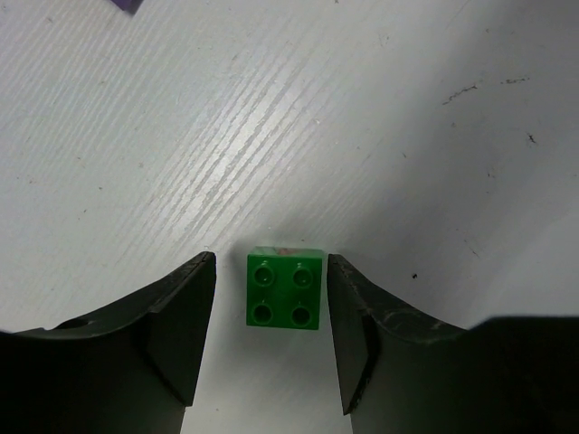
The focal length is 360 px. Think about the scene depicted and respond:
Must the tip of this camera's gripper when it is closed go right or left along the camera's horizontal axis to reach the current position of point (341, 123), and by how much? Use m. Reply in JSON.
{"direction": "right", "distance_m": 0.032}

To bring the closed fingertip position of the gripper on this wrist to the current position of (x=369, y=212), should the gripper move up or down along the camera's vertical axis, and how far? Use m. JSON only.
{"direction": "up", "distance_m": 0.020}

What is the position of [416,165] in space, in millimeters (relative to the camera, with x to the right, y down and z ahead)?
(60, -25, 157)

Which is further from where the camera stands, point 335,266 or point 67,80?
point 67,80

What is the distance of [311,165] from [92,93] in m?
0.109

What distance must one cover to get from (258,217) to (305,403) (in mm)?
95

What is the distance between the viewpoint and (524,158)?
15.3cm

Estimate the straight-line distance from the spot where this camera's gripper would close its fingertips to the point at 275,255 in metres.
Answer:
0.008

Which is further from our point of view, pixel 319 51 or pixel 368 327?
pixel 319 51

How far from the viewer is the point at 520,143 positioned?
0.500ft

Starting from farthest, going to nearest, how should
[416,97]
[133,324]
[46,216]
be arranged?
[46,216]
[416,97]
[133,324]

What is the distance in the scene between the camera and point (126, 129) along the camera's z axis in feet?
0.550

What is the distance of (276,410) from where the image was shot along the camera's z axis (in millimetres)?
176

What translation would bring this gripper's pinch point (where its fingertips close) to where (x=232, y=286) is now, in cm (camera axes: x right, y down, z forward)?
(-1.9, 1.5, 2.2)

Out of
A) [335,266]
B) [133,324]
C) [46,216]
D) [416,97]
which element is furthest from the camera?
[46,216]

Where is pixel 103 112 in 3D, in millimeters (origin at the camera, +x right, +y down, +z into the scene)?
(-85, -51, 168)

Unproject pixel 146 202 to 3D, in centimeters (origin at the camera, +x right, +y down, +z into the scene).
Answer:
(-6.6, -0.9, 17.1)

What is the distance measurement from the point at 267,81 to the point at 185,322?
0.110 meters

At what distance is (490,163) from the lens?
0.507 feet

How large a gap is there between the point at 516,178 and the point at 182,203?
151 mm

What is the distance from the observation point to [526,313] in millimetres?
160

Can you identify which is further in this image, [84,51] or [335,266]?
[84,51]

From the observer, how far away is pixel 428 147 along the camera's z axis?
0.156m

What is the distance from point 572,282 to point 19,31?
0.920 ft

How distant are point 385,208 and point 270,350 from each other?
0.088 m

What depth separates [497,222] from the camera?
157mm

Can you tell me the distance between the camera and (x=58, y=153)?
172 mm
